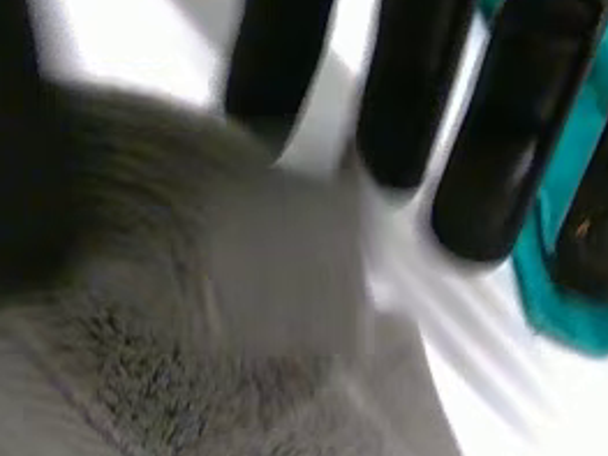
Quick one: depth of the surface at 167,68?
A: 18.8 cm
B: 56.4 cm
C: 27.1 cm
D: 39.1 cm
C
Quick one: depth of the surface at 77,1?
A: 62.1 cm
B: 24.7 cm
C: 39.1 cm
B
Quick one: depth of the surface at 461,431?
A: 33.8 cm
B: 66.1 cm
A
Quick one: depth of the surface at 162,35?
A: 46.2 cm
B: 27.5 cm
B
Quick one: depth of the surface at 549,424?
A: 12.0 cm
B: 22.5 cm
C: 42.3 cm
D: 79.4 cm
C
